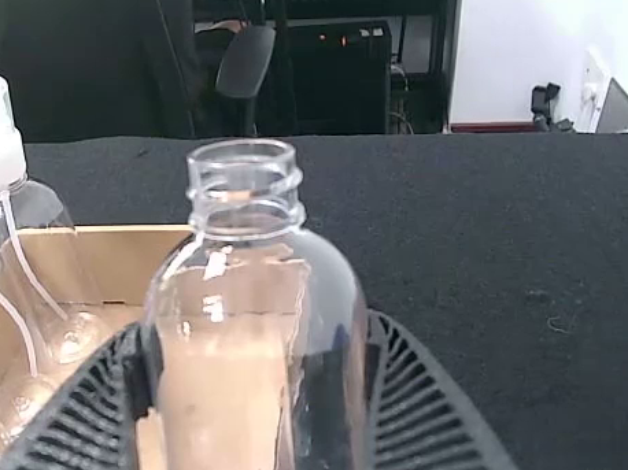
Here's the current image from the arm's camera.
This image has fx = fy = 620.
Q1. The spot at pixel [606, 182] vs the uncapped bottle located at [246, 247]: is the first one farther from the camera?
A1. Yes

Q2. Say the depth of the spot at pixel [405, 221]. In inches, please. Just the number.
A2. 14.7

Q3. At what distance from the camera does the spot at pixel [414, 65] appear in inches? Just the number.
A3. 83.6

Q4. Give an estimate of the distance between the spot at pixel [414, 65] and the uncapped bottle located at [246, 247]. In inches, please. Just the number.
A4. 83.5

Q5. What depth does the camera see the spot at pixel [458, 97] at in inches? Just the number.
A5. 84.2

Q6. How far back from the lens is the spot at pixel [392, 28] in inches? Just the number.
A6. 80.2

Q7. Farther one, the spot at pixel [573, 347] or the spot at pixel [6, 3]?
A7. spot at pixel [6, 3]

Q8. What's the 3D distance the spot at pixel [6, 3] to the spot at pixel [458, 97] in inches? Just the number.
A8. 69.0

